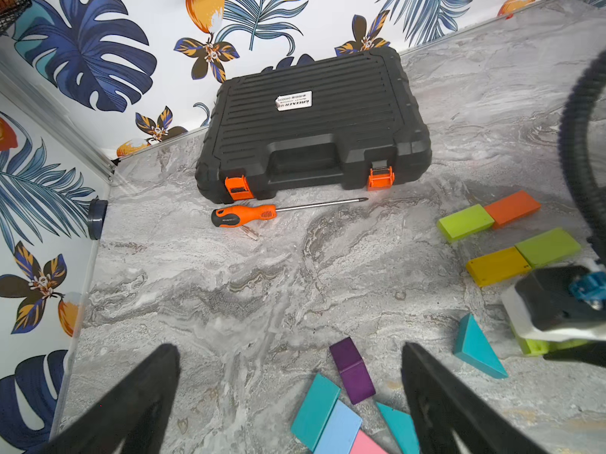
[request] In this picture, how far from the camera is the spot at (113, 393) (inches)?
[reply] 2.8in.
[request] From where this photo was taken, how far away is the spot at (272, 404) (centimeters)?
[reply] 30.4cm.
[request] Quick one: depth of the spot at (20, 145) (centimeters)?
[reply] 42.4cm.
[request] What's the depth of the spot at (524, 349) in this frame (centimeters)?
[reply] 27.4cm.
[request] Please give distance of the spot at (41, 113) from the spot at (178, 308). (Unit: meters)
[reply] 0.459m.
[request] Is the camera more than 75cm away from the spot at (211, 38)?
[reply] No.
